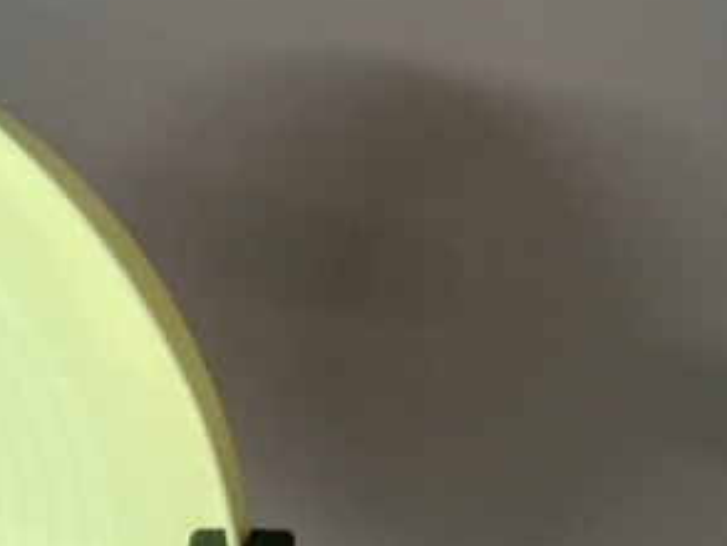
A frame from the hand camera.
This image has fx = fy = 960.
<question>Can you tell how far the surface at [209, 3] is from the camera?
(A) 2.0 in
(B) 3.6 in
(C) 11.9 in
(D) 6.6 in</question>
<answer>(C) 11.9 in</answer>
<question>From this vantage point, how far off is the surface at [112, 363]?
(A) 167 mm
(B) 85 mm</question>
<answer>(A) 167 mm</answer>
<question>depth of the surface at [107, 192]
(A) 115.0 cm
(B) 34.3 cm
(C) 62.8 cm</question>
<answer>(B) 34.3 cm</answer>
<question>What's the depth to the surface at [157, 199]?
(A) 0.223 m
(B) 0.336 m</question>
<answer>(B) 0.336 m</answer>
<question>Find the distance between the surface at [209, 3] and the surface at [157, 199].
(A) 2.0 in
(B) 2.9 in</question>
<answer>(B) 2.9 in</answer>
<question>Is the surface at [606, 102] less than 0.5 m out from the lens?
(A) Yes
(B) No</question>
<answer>(A) Yes</answer>
